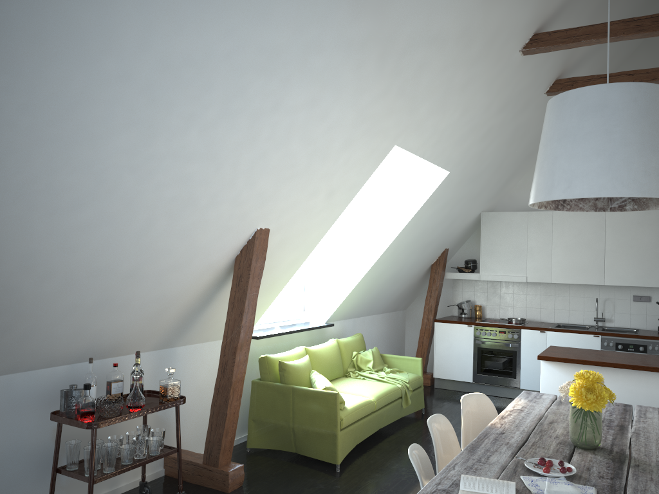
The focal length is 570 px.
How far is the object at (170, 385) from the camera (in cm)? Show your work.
Endpoints: (170, 367), (170, 401)
Physical size ≈ 22.0 cm
Size in the image = 401 − 367 = 34 px
Depth = focal length × physical size ÷ size in the image = 570 × 22.0 ÷ 34 = 368.8 cm
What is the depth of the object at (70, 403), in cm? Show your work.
Endpoints: (75, 384), (66, 417)
Physical size ≈ 19.8 cm
Size in the image = √((75 − 66)² + (417 − 384)²) = 34 px
Depth = focal length × physical size ÷ size in the image = 570 × 19.8 ÷ 34 = 331.9 cm
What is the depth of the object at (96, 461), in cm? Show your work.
Endpoints: (87, 445), (88, 476)
Physical size ≈ 17.6 cm
Size in the image = √((88 − 87)² + (476 − 445)²) = 31 px
Depth = focal length × physical size ÷ size in the image = 570 × 17.6 ÷ 31 = 323.6 cm
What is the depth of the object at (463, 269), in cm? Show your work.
Endpoints: (451, 268), (475, 270)
Physical size ≈ 33.3 cm
Size in the image = √((475 − 451)² + (270 − 268)²) = 24 px
Depth = focal length × physical size ÷ size in the image = 570 × 33.3 ÷ 24 = 790.9 cm
